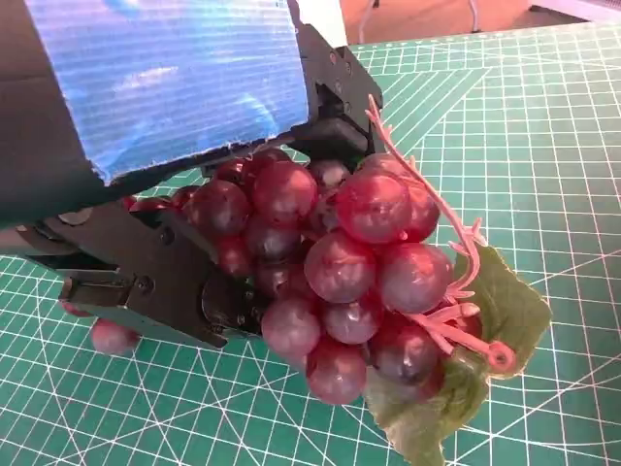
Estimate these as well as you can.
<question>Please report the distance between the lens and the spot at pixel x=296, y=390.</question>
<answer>Around 126 mm.</answer>
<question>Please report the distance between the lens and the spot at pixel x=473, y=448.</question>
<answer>Around 105 mm.</answer>
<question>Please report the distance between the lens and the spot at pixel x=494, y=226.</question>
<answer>Around 147 mm.</answer>
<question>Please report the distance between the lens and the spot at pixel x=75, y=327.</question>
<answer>Around 162 mm.</answer>
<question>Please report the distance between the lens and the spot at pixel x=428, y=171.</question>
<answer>Around 173 mm.</answer>
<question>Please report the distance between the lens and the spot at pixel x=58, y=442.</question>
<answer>Around 133 mm.</answer>
